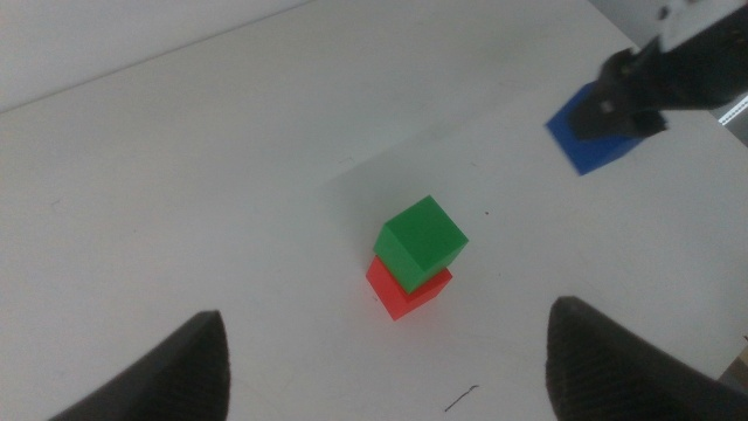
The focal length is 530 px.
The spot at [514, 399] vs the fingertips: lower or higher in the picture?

Lower.

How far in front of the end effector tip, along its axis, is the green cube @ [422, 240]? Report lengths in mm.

Approximately 259mm.

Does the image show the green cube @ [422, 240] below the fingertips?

No.

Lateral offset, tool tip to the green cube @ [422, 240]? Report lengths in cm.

3.2cm right.

